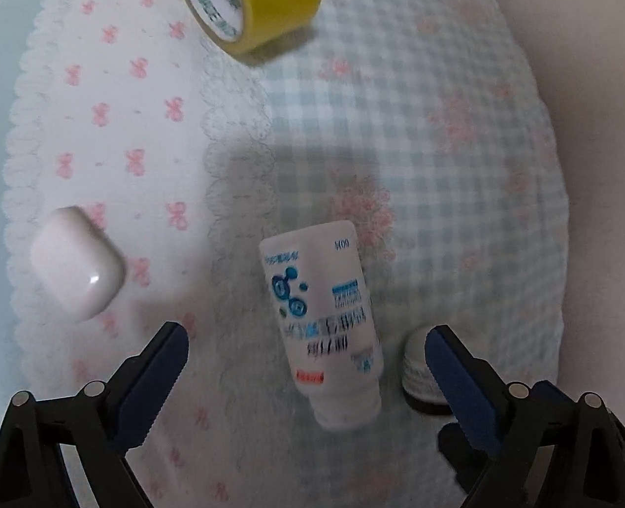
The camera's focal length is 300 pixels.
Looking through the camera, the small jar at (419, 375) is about 6 inches away.
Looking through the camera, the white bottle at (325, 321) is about 6 inches away.
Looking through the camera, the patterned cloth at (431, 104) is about 7 inches away.
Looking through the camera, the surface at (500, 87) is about 8 inches away.
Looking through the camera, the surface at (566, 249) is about 9 inches away.
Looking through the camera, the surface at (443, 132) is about 7 inches away.
